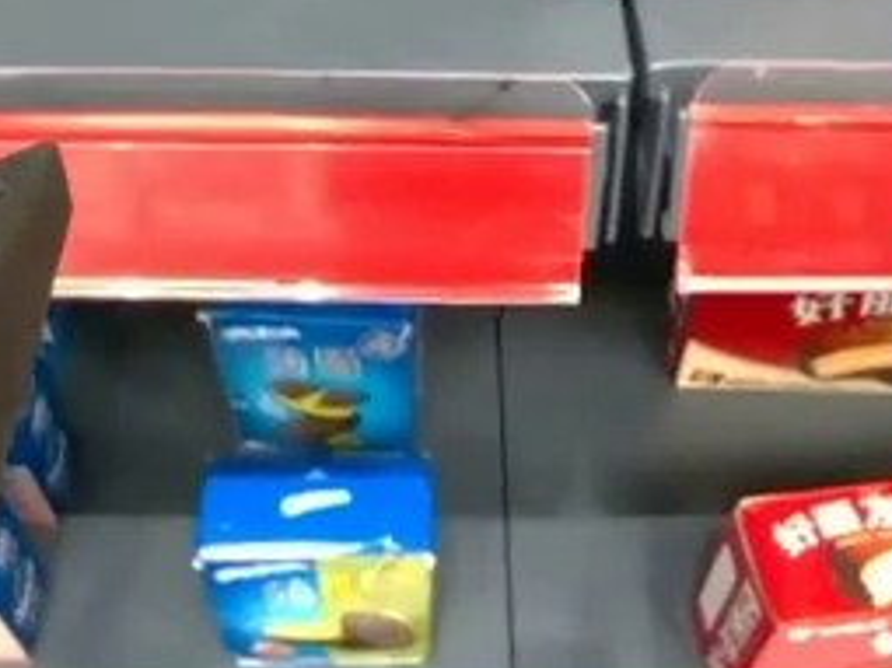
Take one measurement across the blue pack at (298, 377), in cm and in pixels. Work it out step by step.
Physical span ≈ 9.6 cm
Opposite edges: (222, 377), (418, 377)
Apparent span = 418 − 222 = 196 px
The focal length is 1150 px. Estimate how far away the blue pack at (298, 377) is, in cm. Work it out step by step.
Depth = focal length × physical span ÷ apparent span = 1150 × 9.6 ÷ 196 = 56.3 cm
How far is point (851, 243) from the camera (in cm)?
24.8
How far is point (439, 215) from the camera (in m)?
0.242
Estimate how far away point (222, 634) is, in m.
0.582
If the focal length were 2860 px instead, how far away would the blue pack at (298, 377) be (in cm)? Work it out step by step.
Depth = focal length × physical span ÷ apparent span = 2860 × 9.6 ÷ 196 = 140.1 cm
